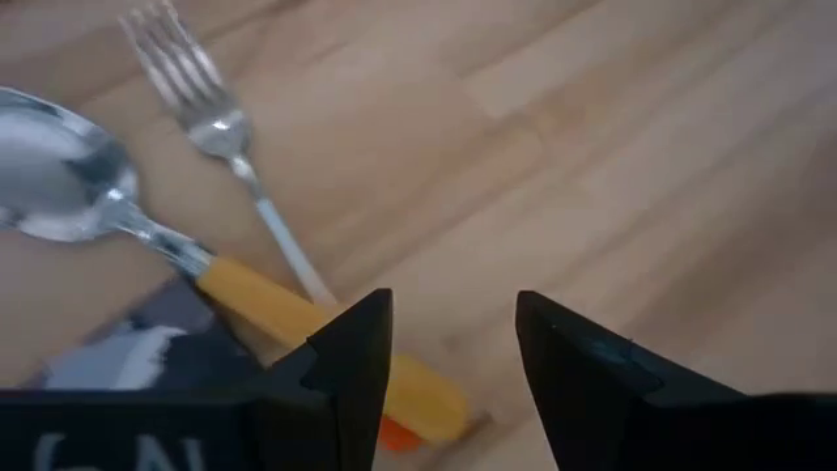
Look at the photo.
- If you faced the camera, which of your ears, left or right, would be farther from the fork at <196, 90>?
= left
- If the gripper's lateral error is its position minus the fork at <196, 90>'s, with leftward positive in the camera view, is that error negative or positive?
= negative
